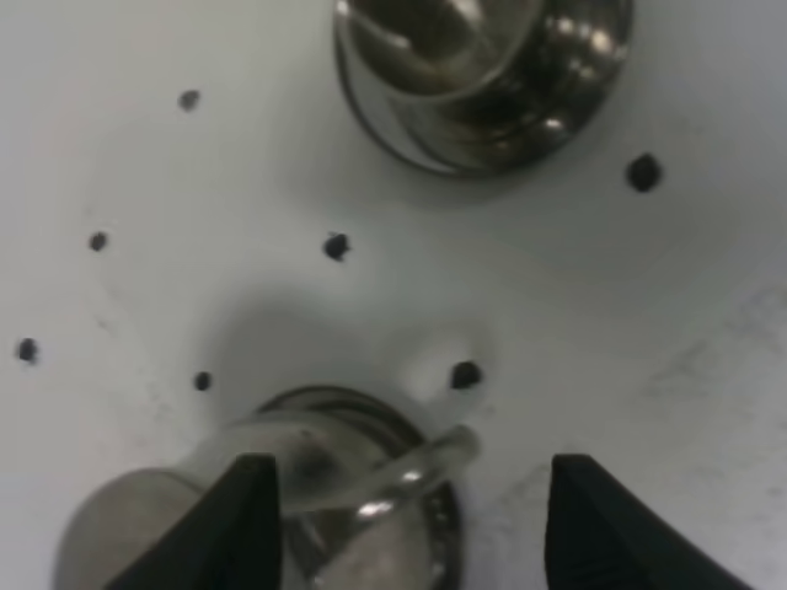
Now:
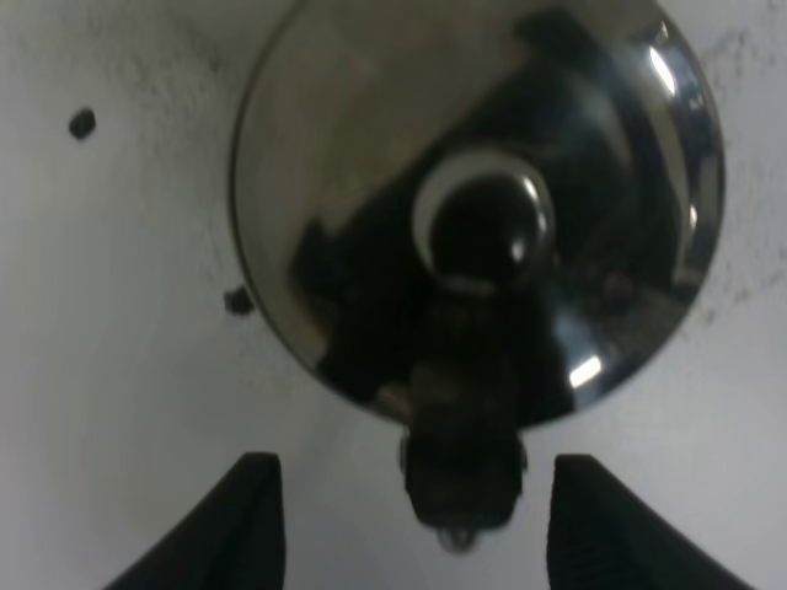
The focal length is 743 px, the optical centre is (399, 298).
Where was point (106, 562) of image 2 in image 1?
out of view
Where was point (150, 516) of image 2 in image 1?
out of view
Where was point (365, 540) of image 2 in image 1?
out of view
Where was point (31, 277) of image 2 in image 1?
out of view
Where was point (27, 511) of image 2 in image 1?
out of view
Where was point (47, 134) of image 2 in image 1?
[59, 522]
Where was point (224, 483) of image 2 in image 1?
on the gripper
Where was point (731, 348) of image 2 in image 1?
out of view
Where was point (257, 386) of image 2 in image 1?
out of view
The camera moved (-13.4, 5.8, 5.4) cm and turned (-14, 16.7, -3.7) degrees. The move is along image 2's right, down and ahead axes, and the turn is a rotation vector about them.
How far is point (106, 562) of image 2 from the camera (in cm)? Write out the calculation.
In image 1: out of view, so can't triangulate
Depth ≈ 26.0 cm
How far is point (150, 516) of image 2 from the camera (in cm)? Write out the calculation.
In image 1: out of view, so can't triangulate
Depth ≈ 25.4 cm
